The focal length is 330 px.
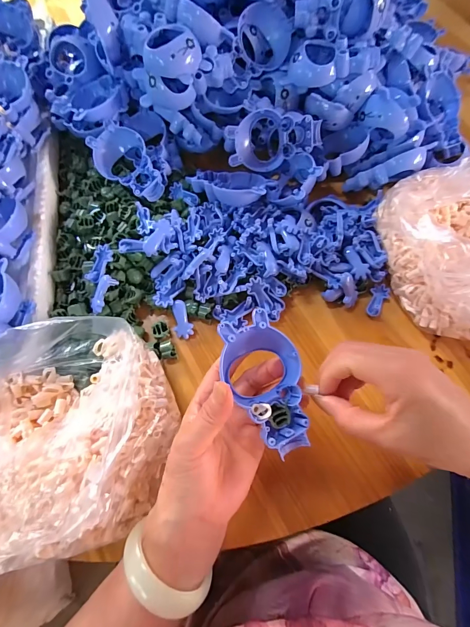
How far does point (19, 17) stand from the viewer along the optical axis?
16.19 inches

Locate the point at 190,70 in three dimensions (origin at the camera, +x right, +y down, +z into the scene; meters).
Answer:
(-0.045, -0.251, 0.340)

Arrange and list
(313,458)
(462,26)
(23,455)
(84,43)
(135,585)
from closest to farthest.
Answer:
1. (135,585)
2. (23,455)
3. (313,458)
4. (84,43)
5. (462,26)

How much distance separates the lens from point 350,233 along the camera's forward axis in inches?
14.11

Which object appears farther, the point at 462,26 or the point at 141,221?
the point at 462,26

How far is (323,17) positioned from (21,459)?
1.671 ft

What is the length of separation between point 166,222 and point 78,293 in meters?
0.122

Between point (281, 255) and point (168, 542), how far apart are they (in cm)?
26.8

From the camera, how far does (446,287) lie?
313 mm

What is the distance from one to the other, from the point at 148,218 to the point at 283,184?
0.163m

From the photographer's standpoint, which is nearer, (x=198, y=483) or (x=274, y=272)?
(x=198, y=483)

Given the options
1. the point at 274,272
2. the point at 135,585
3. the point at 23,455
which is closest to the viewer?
the point at 135,585

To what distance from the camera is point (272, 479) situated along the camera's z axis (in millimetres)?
299

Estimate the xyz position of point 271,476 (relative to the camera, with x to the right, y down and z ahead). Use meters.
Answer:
(0.033, 0.148, 0.300)

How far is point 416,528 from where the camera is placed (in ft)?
3.103

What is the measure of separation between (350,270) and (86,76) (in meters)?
0.382

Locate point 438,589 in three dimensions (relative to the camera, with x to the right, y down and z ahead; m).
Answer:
(0.542, 0.736, 0.879)

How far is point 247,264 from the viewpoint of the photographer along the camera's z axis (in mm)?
353

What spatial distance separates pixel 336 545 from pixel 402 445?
10.11 inches

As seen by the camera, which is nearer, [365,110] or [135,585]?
[135,585]

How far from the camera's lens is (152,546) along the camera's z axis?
0.762ft

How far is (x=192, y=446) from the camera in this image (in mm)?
225

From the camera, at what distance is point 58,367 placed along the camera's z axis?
30.3cm
